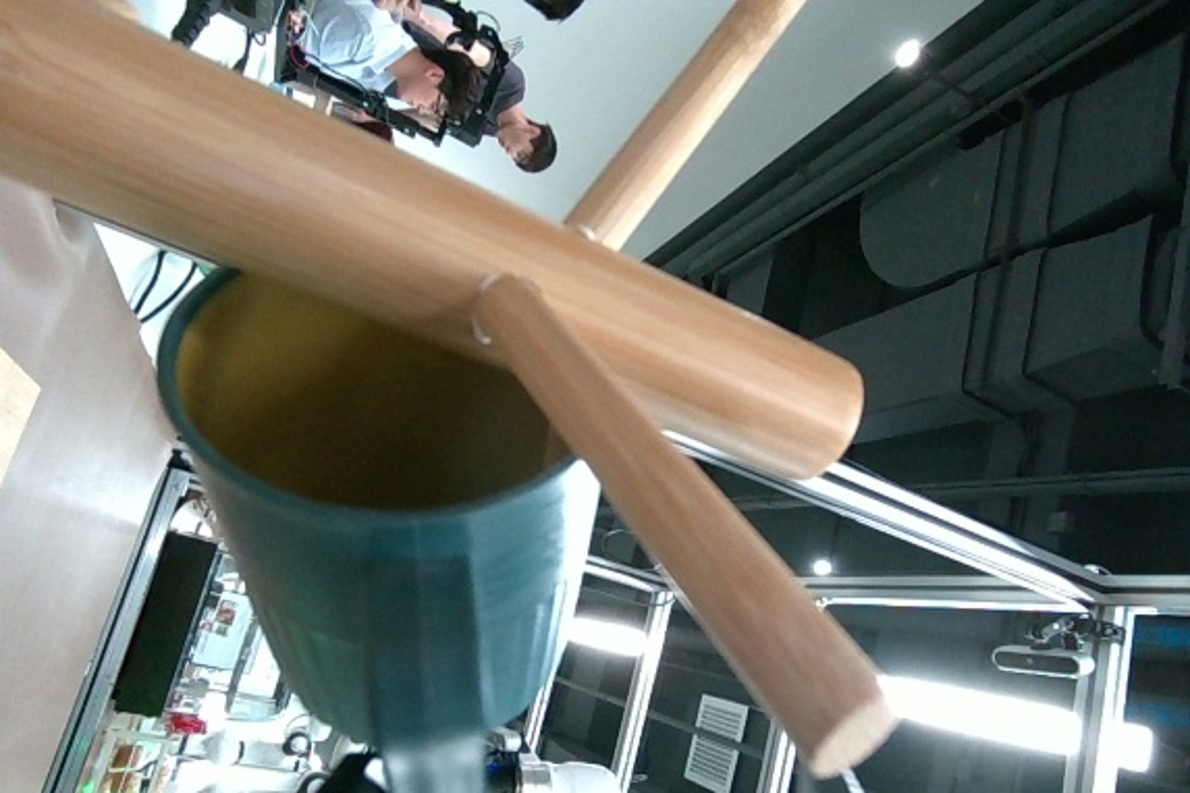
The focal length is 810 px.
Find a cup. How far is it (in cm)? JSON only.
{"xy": [401, 530], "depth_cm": 9.7}
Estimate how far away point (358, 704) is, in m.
0.123
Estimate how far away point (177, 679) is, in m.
2.195
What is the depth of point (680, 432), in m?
0.138
